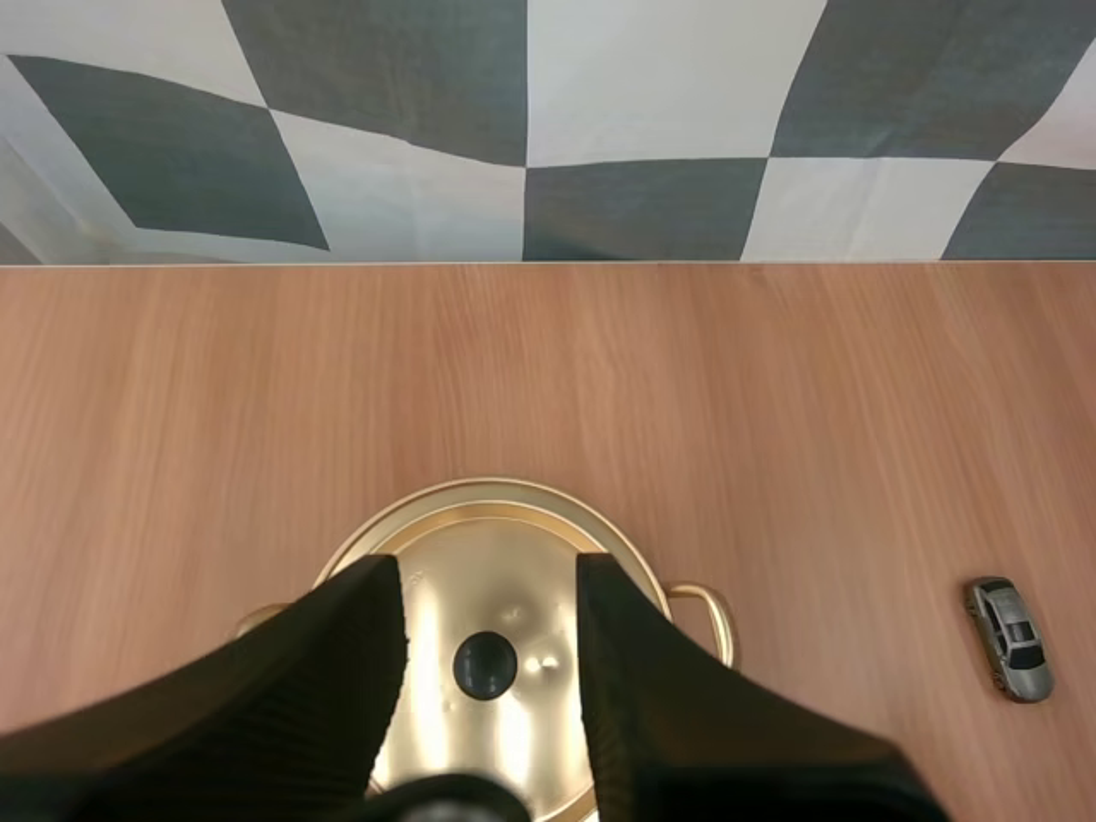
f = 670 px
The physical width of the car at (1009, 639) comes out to 2.9 centimeters.
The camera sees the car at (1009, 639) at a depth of 36.7 centimeters.
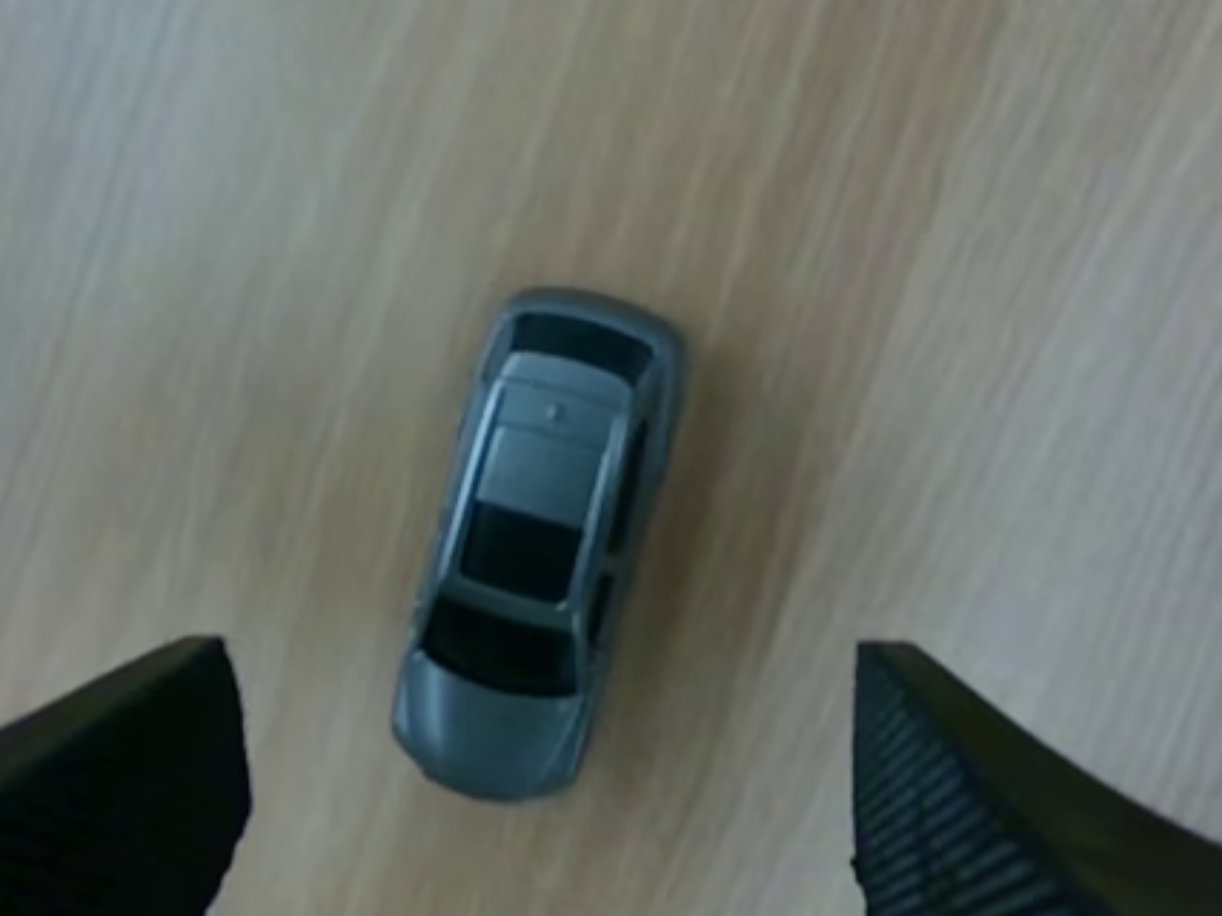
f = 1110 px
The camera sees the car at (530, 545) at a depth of 13.7 centimeters.
